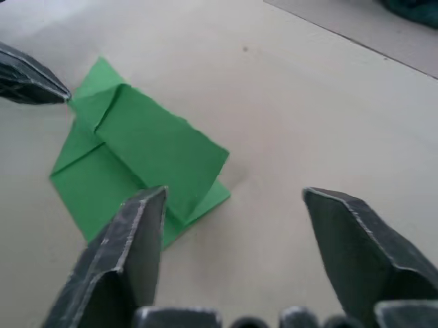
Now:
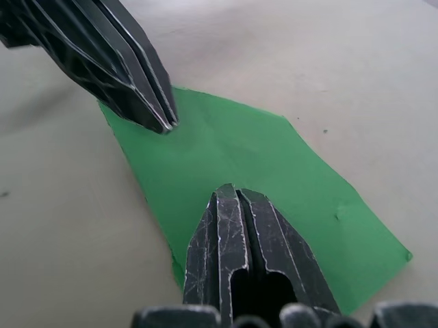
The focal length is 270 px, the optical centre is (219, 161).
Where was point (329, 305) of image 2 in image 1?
on the gripper
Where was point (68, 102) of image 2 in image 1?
out of view
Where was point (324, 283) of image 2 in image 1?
on the gripper
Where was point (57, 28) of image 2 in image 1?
out of view
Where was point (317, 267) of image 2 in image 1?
on the gripper
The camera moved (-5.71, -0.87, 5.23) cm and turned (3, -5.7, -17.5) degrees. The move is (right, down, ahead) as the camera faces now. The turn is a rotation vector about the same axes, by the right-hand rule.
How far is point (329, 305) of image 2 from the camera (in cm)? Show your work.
Same point in image 1: it moves with the camera, so can't triangulate
Estimated depth ≈ 5.5 cm
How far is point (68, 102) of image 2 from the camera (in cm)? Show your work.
Same point in image 1: out of view, so can't triangulate
Estimated depth ≈ 13.6 cm
